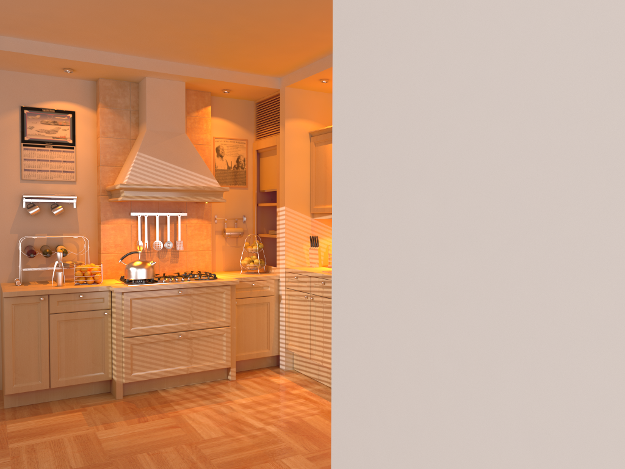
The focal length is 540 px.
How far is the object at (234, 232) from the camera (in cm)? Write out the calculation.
Opposite edges: (223, 232), (243, 232)
Physical size ≈ 20.1 cm
Size in pixels = 243 - 223 = 20 px
Depth = focal length * physical size / size in pixels = 540 * 20.1 / 20 = 542.7 cm
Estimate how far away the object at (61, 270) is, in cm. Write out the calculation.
Opposite edges: (61, 250), (57, 285)
Physical size ≈ 27.3 cm
Size in pixels = sqrt((61 - 57)^2 + (285 - 250)^2) = 35 px
Depth = focal length * physical size / size in pixels = 540 * 27.3 / 35 = 421.2 cm
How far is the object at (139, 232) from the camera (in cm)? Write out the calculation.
Opposite edges: (140, 214), (140, 250)
Physical size ≈ 31.5 cm
Size in pixels = 250 - 214 = 36 px
Depth = focal length * physical size / size in pixels = 540 * 31.5 / 36 = 472.5 cm
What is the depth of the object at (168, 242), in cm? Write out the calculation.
Opposite edges: (168, 213), (168, 249)
Physical size ≈ 32.2 cm
Size in pixels = 249 - 213 = 36 px
Depth = focal length * physical size / size in pixels = 540 * 32.2 / 36 = 483.0 cm
